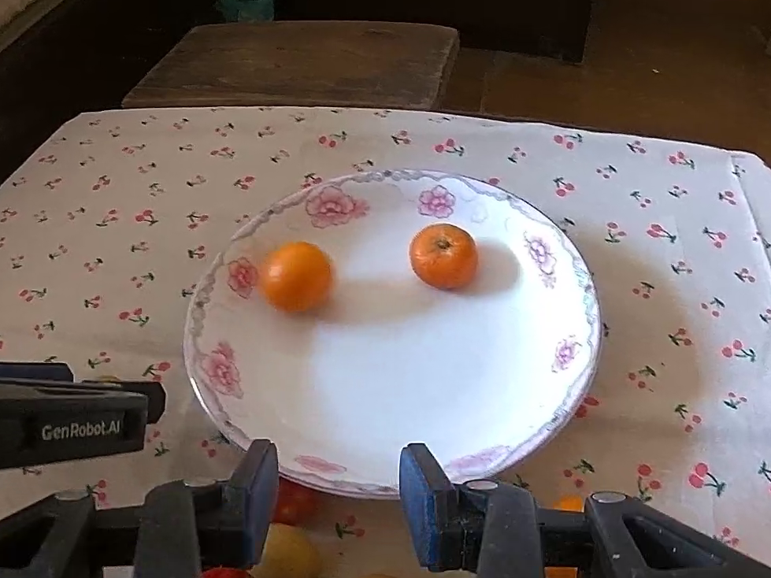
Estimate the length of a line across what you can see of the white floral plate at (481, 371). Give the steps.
Physical span: about 18.4 cm
Edge pixels: (190, 377), (593, 286)
Apparent span = sqrt((593 - 190)^2 + (377 - 286)^2) = 413 px
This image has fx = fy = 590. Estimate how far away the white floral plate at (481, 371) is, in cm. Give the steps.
Distance = focal length * physical span / apparent span = 590 * 18.4 / 413 = 26.3 cm
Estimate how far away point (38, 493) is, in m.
0.25
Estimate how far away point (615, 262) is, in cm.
29.9
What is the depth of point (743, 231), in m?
0.30
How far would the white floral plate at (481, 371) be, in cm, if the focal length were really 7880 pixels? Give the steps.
Distance = focal length * physical span / apparent span = 7880 * 18.4 / 413 = 351.1 cm
